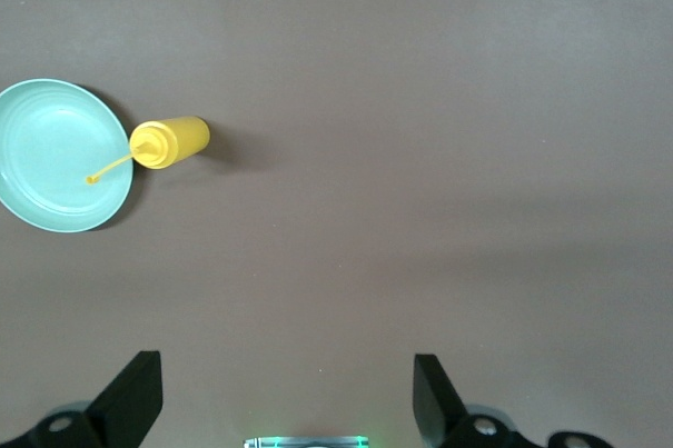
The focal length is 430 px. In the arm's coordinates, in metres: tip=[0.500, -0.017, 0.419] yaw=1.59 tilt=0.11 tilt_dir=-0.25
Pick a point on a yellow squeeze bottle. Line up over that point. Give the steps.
Yellow squeeze bottle: pixel (169, 141)
Spot straight below the gripper: (317, 182)
Offset right in the image ≈ -0.144 m
Offset up in the image ≈ 0.065 m
Image right, in the arm's axes = (cos(yaw), sin(yaw)) = (cos(1.59), sin(1.59)) = (-0.019, 1.000)
Image up, in the arm's axes = (-sin(yaw), cos(yaw)) = (-1.000, -0.019)
Move = offset right * image right + offset up * image up = -0.144 * (-0.019, 1.000) + 0.065 * (-1.000, -0.019) = (-0.062, -0.145) m
Goal = tip + move = (0.500, -0.017) + (-0.062, -0.145) = (0.438, -0.162) m
Length of the move = sqrt((-0.062)^2 + (-0.145)^2) = 0.158 m
Lined up already (within 0.02 m)? 0.158 >= 0.02, so no
